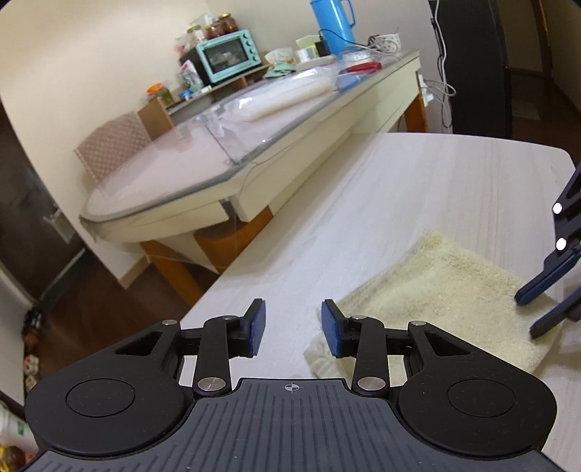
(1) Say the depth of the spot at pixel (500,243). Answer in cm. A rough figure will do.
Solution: 19 cm
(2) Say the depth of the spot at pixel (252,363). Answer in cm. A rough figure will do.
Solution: 20 cm
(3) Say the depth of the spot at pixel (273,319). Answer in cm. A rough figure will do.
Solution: 23 cm
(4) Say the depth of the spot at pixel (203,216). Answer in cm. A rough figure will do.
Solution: 29 cm
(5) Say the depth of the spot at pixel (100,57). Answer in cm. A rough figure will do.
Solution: 104 cm
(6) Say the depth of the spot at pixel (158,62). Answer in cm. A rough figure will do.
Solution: 133 cm
